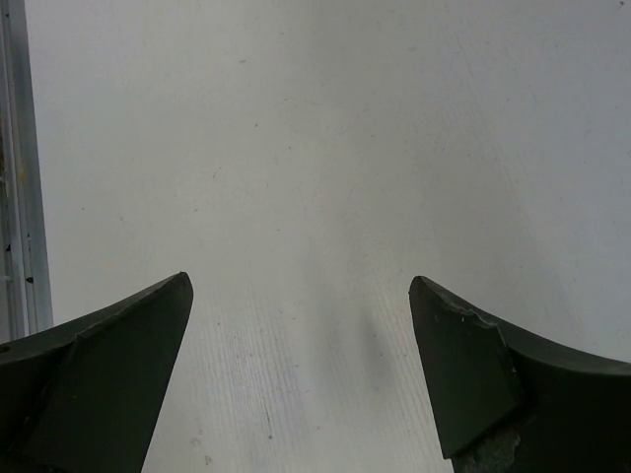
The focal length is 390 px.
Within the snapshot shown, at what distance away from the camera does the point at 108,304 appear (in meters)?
0.310

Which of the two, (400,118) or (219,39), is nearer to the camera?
(400,118)

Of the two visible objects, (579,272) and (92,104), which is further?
(92,104)

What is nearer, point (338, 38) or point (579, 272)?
point (579, 272)

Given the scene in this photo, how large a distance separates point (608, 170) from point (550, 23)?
14.0cm

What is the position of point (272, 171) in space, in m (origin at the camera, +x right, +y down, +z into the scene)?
(-0.036, -0.059, 0.322)

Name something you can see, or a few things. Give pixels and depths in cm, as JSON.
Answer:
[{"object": "metal rail", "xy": [20, 197], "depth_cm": 34.4}]

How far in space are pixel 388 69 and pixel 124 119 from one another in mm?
241

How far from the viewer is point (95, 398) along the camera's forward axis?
0.283 ft

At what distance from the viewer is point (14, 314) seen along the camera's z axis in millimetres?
320

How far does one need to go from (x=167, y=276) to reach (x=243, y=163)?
112mm

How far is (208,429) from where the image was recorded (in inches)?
11.03

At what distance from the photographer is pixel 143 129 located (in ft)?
1.129

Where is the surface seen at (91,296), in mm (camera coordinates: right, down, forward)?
(-183, 44, 313)

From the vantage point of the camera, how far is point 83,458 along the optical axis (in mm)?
83

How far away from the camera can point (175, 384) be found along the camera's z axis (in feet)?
0.951

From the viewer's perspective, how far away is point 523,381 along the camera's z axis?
0.230 feet

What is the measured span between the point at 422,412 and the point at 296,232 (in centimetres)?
16.1
